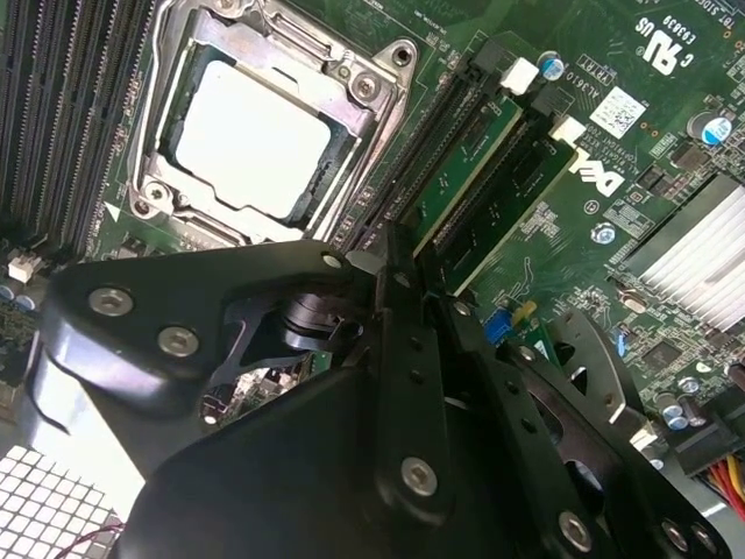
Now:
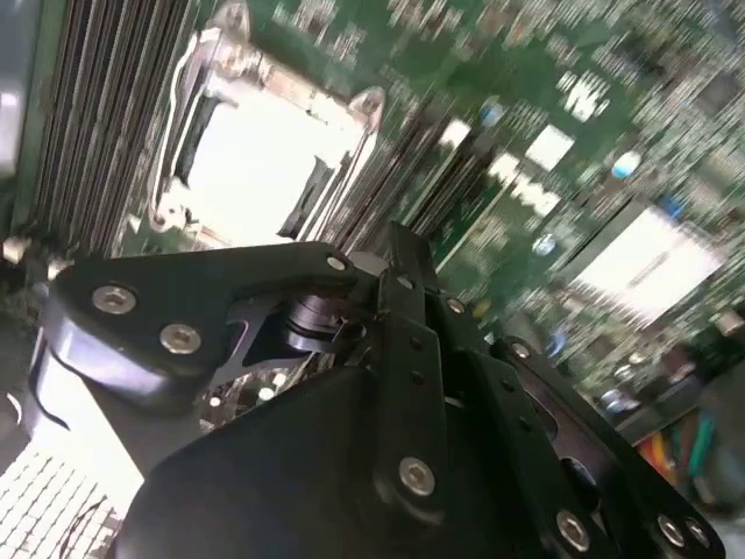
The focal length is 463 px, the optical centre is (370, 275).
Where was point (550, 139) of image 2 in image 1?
[616, 104]
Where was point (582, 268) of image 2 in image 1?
[651, 261]
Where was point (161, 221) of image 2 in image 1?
[144, 208]
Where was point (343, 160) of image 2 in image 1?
[366, 128]
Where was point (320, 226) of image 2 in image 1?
[336, 211]
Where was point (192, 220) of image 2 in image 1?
[182, 206]
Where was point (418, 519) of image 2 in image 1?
on the gripper
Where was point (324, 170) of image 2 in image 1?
[341, 143]
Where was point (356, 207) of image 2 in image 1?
[380, 188]
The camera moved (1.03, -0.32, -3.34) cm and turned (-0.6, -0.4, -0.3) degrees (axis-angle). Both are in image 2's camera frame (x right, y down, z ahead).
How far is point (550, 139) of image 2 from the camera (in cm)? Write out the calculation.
Same point in image 1: (616, 104)
Lens distortion: small
Without the rotation = (616, 104) rotated by (0.6, 0.4, 0.3) degrees = (622, 99)
Shift in x = 622 - 550 = 72 px
Pixels from centre = 622 - 370 = 252 px
Depth = (focal length × move right - pixels from centre × move ahead) / shift = (463 × 1.03 - 252 × (-3.34)) / 72 = (476.89 - (-841.68)) / 72 = 1318.57 / 72 = 18.3 cm
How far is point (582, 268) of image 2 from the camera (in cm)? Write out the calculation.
Same point in image 1: (651, 261)
Lens distortion: small
Without the rotation = (651, 261) rotated by (0.6, 0.4, 0.3) degrees = (656, 258)
Shift in x = 656 - 582 = 74 px
Pixels from centre = 656 - 370 = 286 px
Depth = (focal length × move right - pixels from centre × move ahead) / shift = (463 × 1.03 - 286 × (-3.34)) / 74 = (476.89 - (-955.24)) / 74 = 1432.13 / 74 = 19.4 cm
